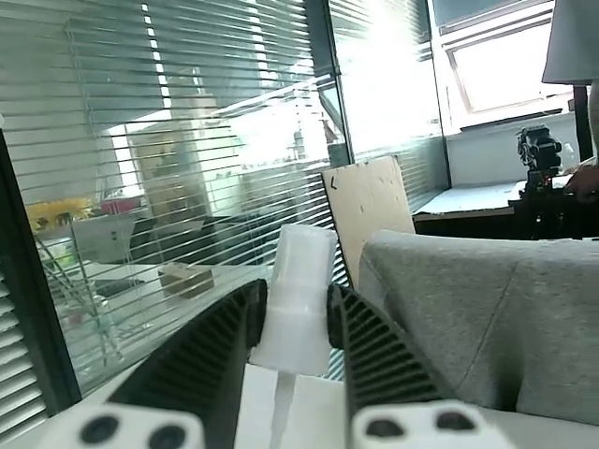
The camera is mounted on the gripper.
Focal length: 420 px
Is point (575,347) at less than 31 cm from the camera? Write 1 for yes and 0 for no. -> 0
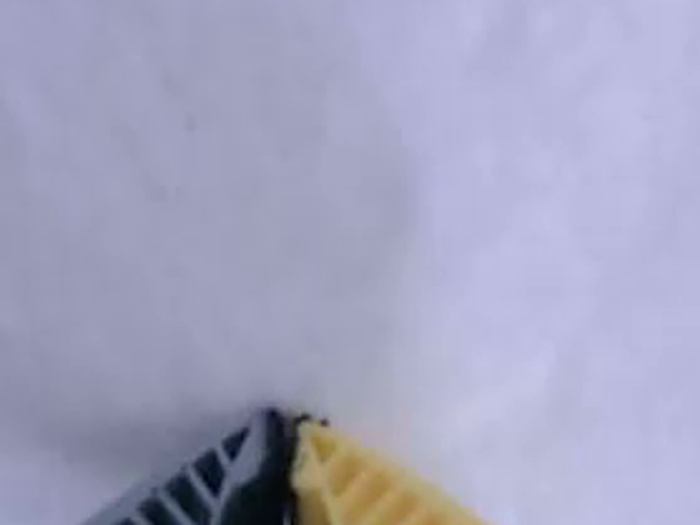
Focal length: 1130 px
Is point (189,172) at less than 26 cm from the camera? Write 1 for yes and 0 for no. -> 1
